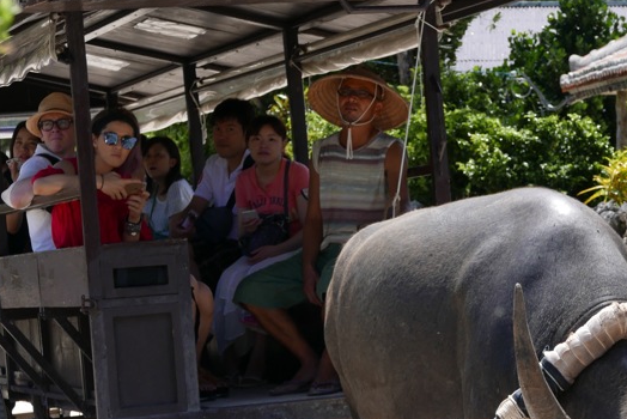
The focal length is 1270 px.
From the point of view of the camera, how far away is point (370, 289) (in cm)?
535

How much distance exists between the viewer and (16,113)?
10131 millimetres

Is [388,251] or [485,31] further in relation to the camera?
[485,31]

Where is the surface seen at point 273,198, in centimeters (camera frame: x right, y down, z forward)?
(-22, -6, 708)

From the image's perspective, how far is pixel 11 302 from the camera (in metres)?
7.28

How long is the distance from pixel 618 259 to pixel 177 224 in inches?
142

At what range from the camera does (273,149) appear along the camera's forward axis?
707 centimetres

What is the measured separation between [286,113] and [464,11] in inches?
329

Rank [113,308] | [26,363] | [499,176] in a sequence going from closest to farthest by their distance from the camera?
[113,308] < [26,363] < [499,176]

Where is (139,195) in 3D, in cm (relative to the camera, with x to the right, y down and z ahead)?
(-90, -7, 668)

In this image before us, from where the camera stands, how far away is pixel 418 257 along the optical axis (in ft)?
16.7

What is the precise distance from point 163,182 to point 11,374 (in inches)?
62.4

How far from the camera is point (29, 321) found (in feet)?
25.8

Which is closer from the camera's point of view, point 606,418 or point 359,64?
point 606,418

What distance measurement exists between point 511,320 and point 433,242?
77 cm

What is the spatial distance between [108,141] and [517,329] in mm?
3743

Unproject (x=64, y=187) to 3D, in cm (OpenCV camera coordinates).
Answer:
(-128, -11, 661)

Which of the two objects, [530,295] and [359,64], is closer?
[530,295]

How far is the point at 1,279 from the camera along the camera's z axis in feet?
24.4

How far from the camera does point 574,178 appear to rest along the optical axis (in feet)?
49.6

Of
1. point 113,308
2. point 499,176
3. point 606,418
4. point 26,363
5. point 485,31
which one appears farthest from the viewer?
point 485,31

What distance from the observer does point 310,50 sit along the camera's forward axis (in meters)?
7.74

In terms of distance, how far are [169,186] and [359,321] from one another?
9.36 ft
